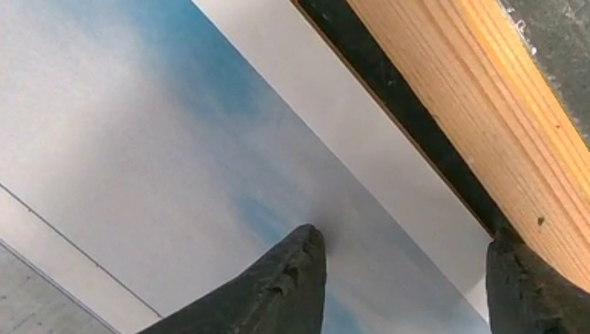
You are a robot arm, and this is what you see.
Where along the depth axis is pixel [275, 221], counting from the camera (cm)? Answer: 15.1 cm.
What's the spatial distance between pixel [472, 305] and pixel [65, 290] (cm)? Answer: 9.6 cm.
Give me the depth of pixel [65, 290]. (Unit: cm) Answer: 16.7 cm.
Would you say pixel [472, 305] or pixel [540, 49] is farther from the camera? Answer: Pixel [472, 305].
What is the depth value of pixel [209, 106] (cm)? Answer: 14.1 cm.
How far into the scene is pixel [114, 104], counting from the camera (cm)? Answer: 14.3 cm.
